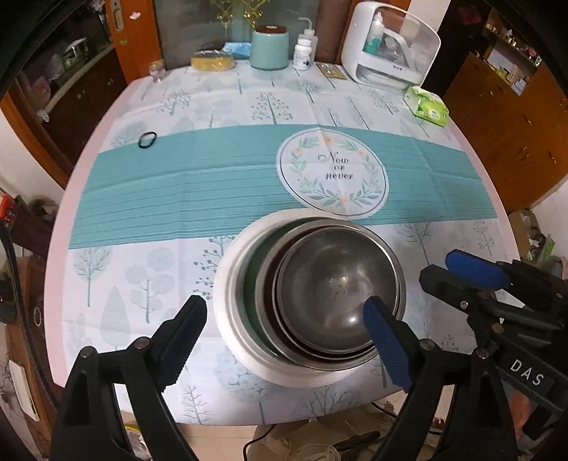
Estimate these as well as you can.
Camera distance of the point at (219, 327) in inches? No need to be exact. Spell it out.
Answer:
Nine inches
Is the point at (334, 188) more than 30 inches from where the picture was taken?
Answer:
No
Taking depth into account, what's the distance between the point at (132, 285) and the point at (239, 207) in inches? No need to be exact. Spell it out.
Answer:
Seven inches
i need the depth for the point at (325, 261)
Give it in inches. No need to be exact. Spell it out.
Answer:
Seven inches
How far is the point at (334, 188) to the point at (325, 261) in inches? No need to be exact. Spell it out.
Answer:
Seven inches
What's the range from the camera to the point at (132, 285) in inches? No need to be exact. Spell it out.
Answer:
Ten inches
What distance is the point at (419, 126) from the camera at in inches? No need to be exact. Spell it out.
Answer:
Eighteen inches
